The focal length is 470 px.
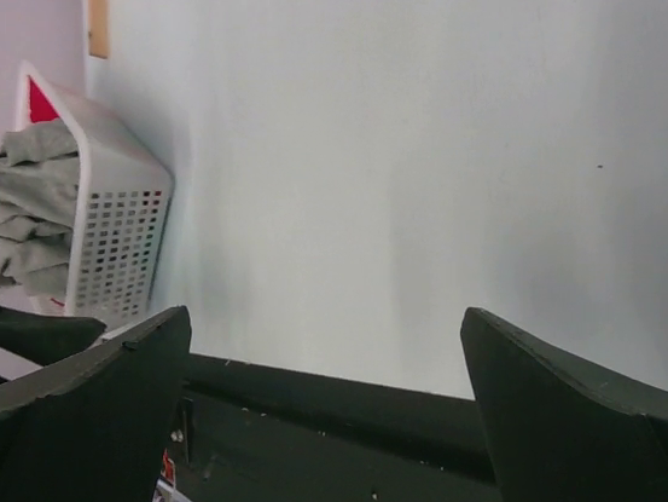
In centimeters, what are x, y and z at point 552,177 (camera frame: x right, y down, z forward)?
(10.2, -3.4, 22.0)

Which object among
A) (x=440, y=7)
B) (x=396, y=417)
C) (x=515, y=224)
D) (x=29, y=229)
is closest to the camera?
(x=515, y=224)

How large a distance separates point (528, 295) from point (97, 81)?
73.7cm

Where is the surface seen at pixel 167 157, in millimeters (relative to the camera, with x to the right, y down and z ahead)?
(-189, -105, 537)

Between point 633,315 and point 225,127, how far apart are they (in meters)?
0.362

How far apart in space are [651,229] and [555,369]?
131mm

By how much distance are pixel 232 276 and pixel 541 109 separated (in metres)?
0.298

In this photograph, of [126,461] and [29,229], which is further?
[29,229]

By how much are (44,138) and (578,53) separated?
0.452 meters

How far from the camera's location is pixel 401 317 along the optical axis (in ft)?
0.940

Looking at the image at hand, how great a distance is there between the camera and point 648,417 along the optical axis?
0.226 feet

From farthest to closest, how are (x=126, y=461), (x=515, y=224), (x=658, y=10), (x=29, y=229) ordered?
(x=29, y=229), (x=515, y=224), (x=658, y=10), (x=126, y=461)

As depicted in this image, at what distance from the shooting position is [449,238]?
0.857 ft

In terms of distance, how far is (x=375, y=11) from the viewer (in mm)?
301

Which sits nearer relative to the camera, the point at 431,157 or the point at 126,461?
the point at 126,461

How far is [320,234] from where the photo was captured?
341mm

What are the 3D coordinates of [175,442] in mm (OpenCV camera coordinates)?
(-176, 212, 514)

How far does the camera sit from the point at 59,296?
0.483m

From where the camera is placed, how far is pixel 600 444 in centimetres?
7.4

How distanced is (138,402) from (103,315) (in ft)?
1.511

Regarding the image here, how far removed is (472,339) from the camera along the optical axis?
143mm

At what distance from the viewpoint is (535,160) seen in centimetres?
22.6

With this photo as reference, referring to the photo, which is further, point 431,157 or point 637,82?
point 431,157
